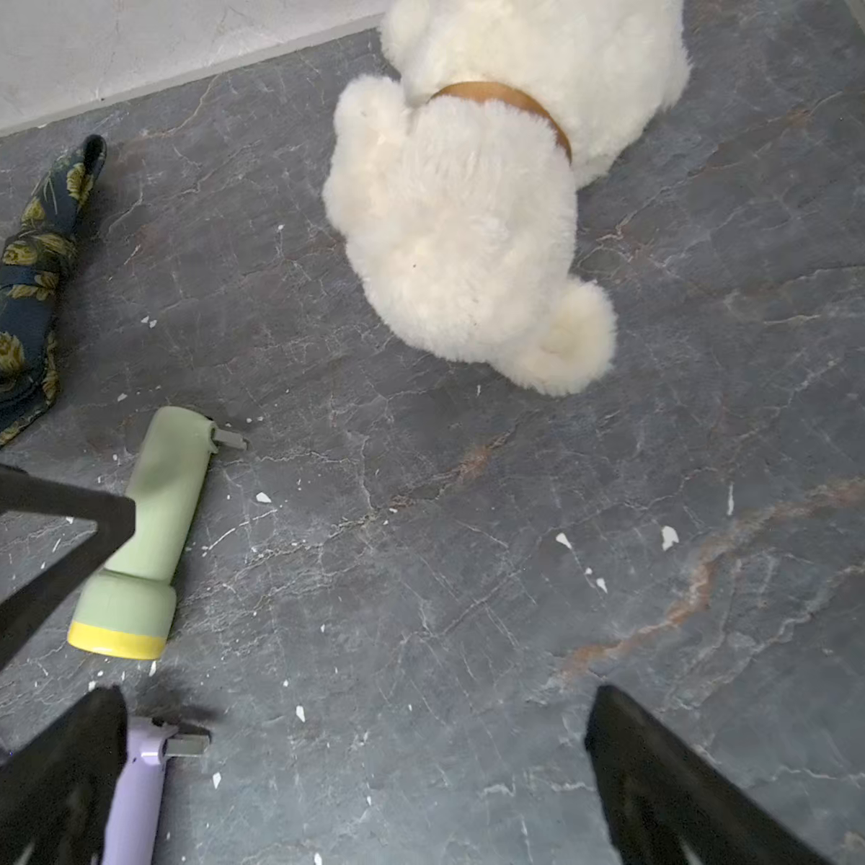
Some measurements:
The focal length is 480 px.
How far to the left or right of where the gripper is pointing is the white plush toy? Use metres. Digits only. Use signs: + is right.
+0.03
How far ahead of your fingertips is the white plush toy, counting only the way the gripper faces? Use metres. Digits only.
0.15
